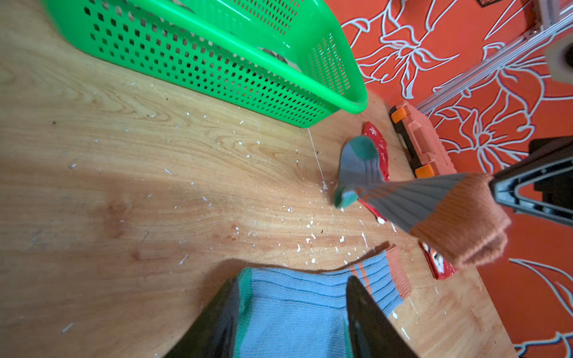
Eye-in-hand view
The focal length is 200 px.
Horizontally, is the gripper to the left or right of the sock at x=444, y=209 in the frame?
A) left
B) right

A) left

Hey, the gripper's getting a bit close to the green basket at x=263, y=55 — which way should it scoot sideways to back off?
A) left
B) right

B) right

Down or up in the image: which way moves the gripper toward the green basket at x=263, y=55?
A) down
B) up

B) up

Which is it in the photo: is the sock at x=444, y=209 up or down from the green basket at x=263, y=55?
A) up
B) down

B) down

